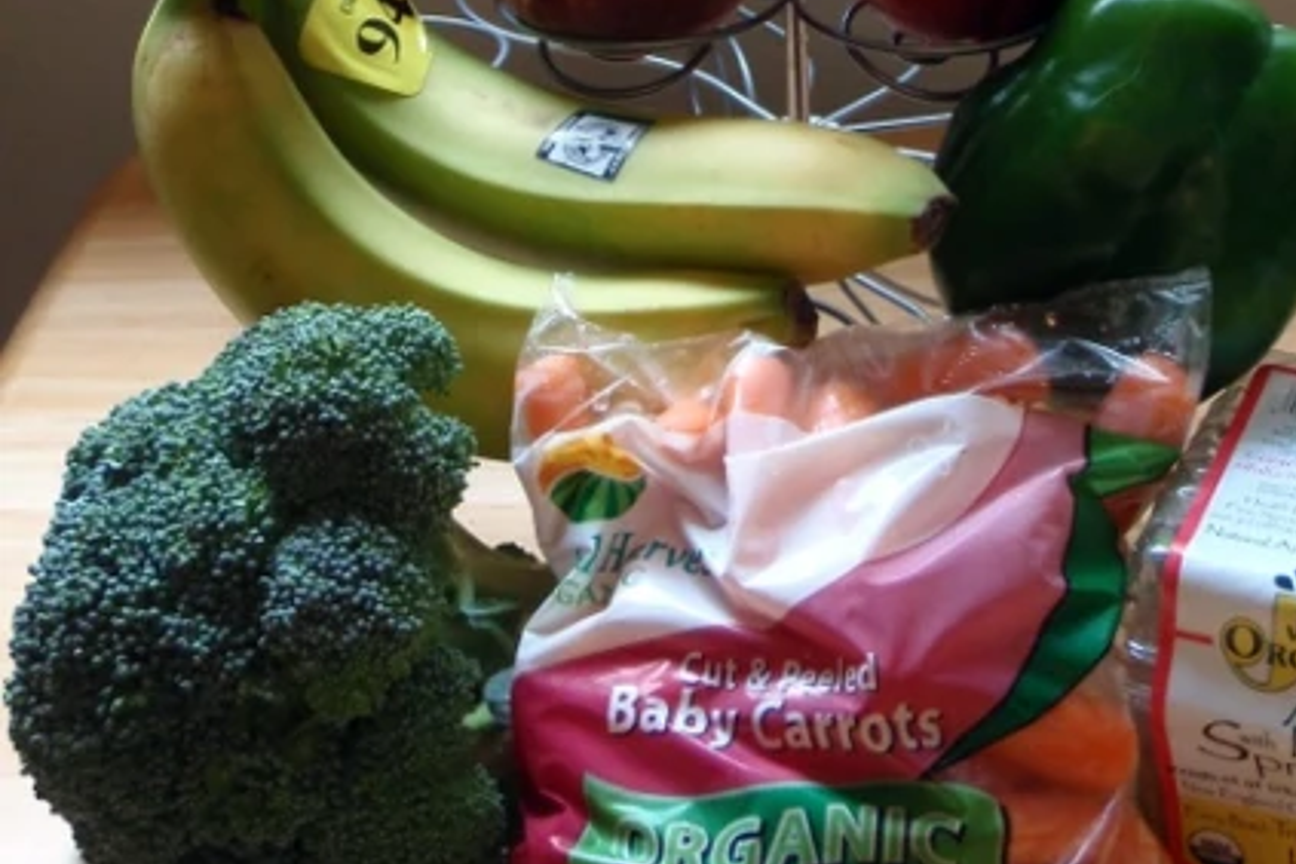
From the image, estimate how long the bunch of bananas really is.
7.6 inches.
